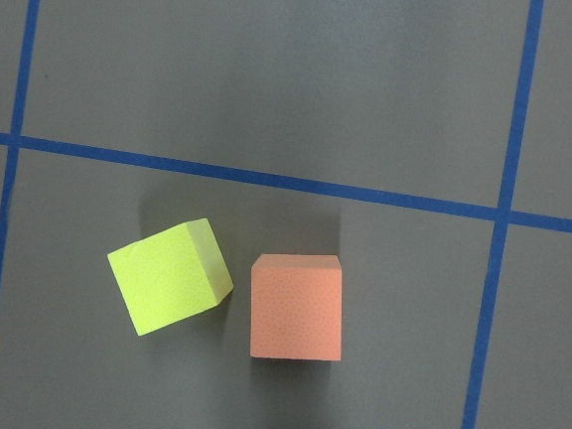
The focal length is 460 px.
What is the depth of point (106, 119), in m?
0.379
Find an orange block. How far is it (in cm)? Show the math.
Pixel: (295, 289)
Edge pixels: (252, 306), (341, 307)
Span in the image = √((341 - 252)² + (307 - 306)²) = 89 px
Actual span ≈ 5.9 cm
Depth = focal length × actual span / span in the image = 460 × 5.9 / 89 = 30.5 cm
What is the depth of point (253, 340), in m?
0.307
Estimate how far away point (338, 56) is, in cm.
36.2
